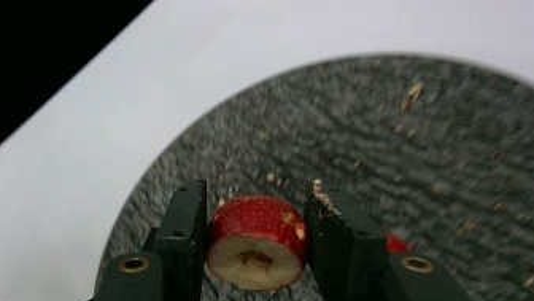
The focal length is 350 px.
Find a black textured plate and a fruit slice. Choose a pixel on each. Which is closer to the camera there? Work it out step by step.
Black textured plate: at (452, 166), depth ≈ 13.5 cm
Fruit slice: at (255, 258), depth ≈ 10.0 cm
Depths: 10.0 < 13.5
Answer: fruit slice
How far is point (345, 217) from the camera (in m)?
0.081
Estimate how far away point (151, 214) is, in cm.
19.3
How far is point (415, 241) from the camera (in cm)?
12.9
